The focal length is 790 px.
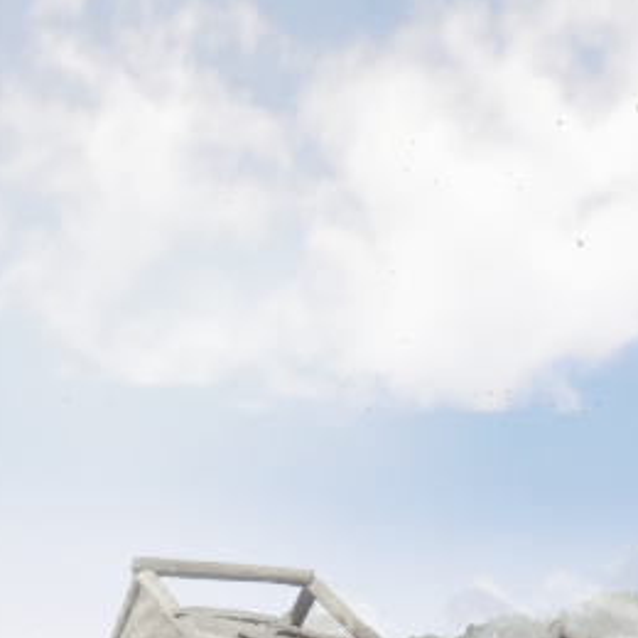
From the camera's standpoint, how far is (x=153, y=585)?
19.8 meters

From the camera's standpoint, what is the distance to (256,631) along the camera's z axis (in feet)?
59.3

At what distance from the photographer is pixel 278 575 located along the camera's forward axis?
22185 millimetres

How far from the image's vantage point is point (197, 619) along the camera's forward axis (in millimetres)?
17710

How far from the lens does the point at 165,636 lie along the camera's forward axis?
18.5 m

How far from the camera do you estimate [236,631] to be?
1687cm
